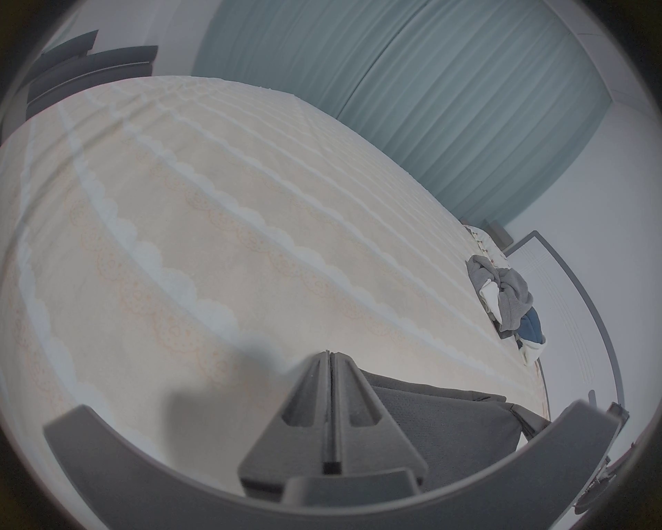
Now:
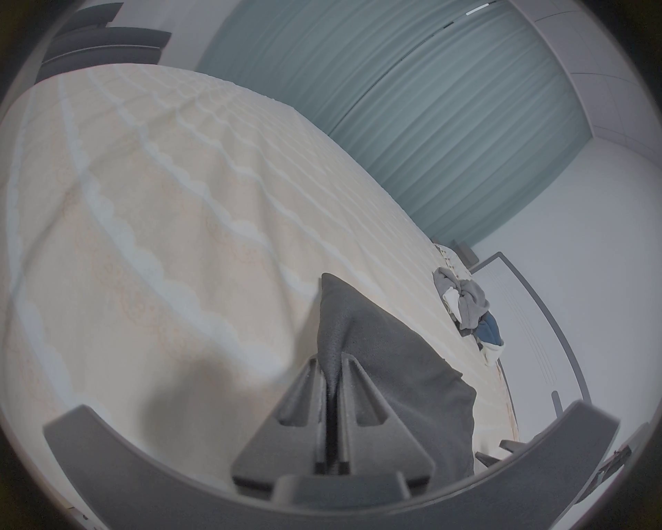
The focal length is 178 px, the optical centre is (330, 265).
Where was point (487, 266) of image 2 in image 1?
[522, 247]
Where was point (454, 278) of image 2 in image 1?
[491, 268]
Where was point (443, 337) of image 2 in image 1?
[481, 349]
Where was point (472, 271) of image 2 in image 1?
[507, 254]
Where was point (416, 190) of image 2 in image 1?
[439, 167]
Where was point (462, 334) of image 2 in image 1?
[502, 336]
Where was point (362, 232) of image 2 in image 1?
[370, 221]
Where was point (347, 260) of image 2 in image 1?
[340, 267]
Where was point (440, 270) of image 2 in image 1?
[474, 259]
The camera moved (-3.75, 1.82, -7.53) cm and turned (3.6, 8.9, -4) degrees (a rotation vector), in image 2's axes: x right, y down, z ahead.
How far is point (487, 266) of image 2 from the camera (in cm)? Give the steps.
Same point in image 1: (522, 247)
Lens distortion: too large to triangulate
Estimated depth ≈ 124.5 cm
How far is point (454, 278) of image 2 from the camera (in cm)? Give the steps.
Same point in image 1: (491, 268)
Lens distortion: too large to triangulate
Estimated depth ≈ 53.9 cm
